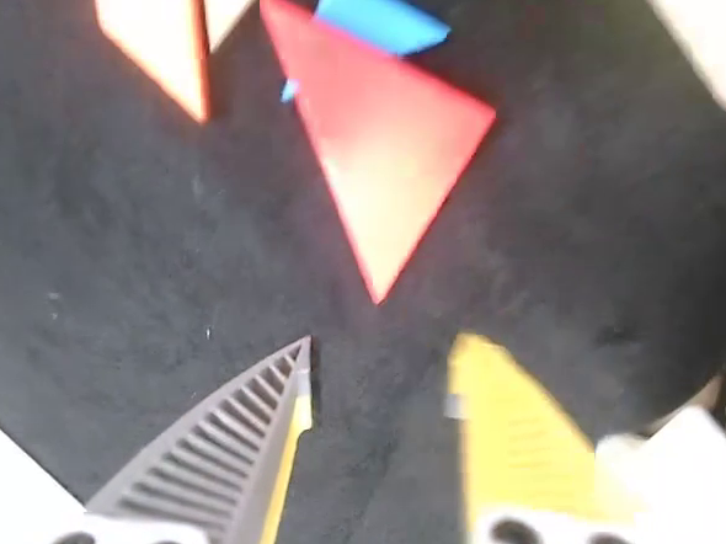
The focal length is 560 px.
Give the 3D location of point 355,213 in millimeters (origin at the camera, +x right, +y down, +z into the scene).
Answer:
(-2, -18, 169)

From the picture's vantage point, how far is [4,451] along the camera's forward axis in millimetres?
216

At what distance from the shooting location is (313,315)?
0.641 feet

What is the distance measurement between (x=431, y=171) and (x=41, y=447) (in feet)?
0.605

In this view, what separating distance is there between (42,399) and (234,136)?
12.7 centimetres

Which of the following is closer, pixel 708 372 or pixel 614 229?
pixel 614 229

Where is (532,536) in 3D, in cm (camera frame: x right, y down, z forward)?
(2.2, 3.5, 7.5)

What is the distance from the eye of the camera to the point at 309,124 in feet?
0.517

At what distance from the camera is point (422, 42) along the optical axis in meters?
0.150

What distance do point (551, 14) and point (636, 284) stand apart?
94mm

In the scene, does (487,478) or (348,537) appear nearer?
(487,478)

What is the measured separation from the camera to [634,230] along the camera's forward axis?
18.5 centimetres

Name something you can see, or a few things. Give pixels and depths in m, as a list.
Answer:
- red triangle [389,166]: 0.162 m

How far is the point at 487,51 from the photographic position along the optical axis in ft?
0.522

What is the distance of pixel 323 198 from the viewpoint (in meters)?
0.177

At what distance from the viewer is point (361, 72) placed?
150 mm

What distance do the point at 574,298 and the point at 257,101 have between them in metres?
0.123

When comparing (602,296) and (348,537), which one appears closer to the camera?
(602,296)
